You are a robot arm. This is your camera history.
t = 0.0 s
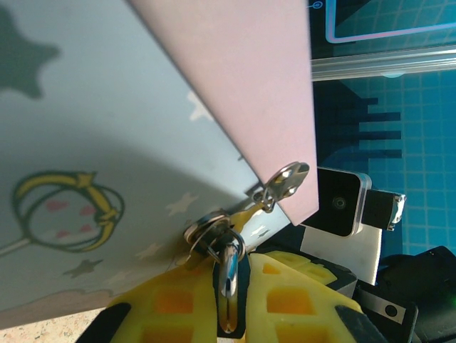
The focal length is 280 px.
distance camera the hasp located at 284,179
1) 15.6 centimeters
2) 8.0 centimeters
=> 2
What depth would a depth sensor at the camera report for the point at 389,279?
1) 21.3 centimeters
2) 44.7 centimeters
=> 1
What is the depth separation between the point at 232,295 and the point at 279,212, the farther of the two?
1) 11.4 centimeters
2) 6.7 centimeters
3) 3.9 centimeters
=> 3
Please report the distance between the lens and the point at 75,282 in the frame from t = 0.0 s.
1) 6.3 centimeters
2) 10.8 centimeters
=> 1
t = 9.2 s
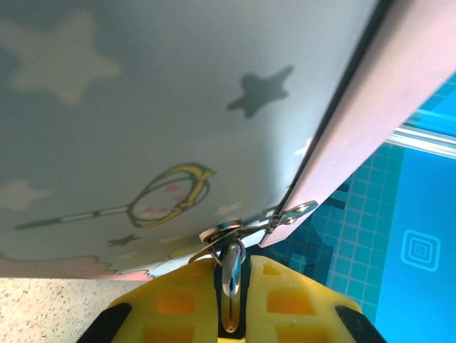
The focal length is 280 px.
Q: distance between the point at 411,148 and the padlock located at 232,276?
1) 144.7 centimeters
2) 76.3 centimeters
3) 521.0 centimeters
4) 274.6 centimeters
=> 2
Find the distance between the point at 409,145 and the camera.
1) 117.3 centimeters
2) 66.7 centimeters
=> 2
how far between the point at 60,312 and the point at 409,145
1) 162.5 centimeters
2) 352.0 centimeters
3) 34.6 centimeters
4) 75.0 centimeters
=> 4
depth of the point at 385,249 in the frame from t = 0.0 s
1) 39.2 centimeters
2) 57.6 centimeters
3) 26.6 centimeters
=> 2
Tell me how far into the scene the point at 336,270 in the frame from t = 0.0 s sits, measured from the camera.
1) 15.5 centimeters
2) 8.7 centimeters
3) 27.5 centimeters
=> 1
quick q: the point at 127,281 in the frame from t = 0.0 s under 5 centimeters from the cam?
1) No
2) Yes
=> 1
